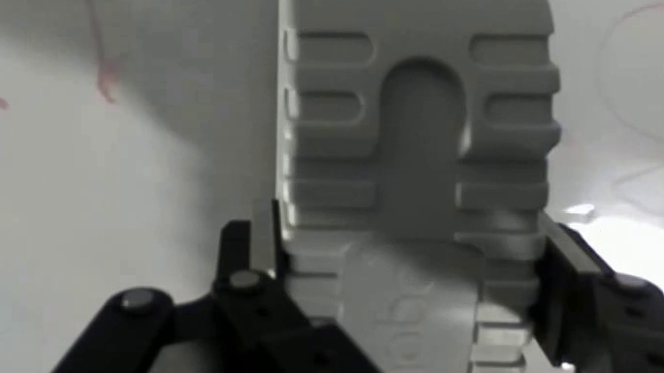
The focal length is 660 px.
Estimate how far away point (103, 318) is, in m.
0.11
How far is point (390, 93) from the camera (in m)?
0.14
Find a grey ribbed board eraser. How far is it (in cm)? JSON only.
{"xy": [419, 75], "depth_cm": 13.7}
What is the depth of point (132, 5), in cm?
16.4
